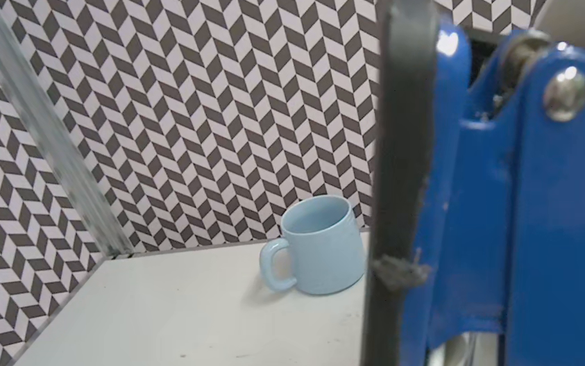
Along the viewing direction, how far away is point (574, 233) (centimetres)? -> It's 6.9 centimeters away.
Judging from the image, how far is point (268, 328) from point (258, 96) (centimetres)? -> About 31.9 centimeters, straight-line.
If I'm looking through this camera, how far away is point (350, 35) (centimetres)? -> I'd estimate 64.8 centimeters.
